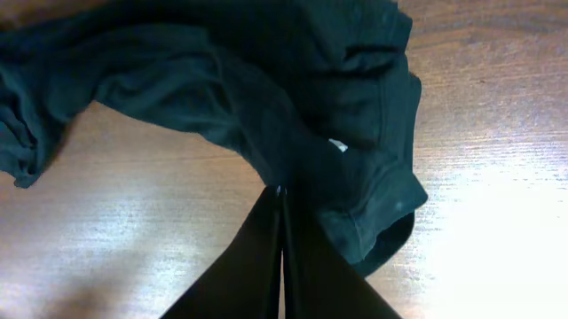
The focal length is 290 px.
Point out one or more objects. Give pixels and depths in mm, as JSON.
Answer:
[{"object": "shirt", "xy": [223, 81], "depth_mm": 245}]

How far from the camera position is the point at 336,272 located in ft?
0.184

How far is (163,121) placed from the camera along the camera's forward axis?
27.7 centimetres

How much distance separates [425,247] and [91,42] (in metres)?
0.354

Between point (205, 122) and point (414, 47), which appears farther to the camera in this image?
point (205, 122)

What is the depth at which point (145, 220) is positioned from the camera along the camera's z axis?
315 millimetres

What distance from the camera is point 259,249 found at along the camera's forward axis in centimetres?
6.3

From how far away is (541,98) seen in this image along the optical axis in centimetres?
20.4

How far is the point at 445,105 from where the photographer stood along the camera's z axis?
220 mm

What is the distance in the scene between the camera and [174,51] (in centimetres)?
25.7

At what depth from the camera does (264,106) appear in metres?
0.238

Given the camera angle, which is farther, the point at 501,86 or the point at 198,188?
the point at 198,188

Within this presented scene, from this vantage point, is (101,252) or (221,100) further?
(101,252)

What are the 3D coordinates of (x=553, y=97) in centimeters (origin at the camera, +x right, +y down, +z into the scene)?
(19.3, -4.4, 20.2)

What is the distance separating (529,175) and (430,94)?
0.097 m

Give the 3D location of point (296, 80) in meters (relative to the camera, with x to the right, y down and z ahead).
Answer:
(0.013, -0.065, 0.240)

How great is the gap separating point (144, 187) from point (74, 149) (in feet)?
0.311

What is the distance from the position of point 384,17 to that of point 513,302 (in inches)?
10.16
